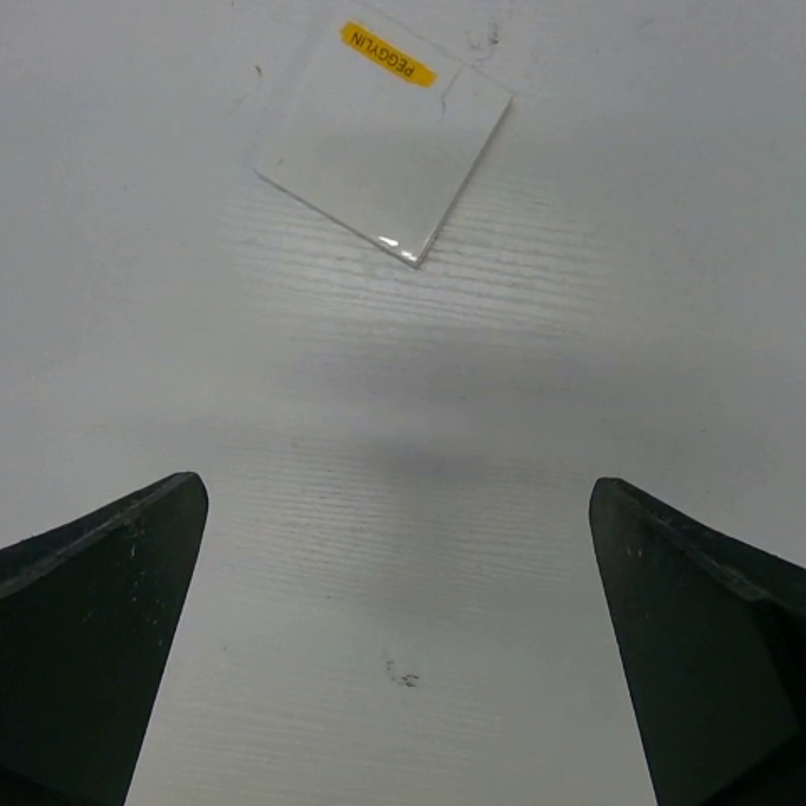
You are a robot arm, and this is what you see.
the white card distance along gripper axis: 6.8 inches
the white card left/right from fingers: Left by 0.4 inches
